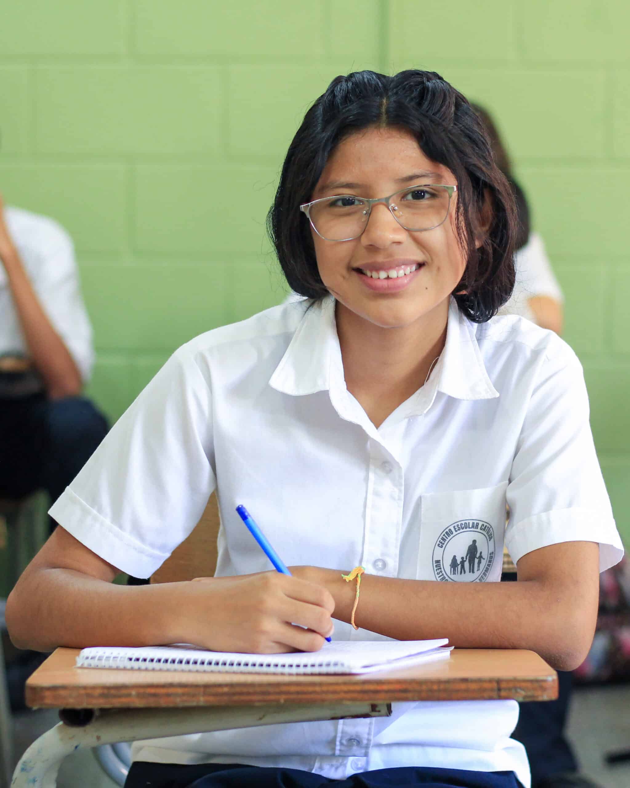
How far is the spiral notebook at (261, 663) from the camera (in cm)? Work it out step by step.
Endpoints: (75, 663), (450, 654)
True size ≈ 37.6 cm
Size in the image = √((450 − 75)² + (663 − 654)²) = 375 px
Focal length ≈ 2100 px
Depth = focal length × true size / size in the image = 2100 × 37.6 / 375 = 210.6 cm
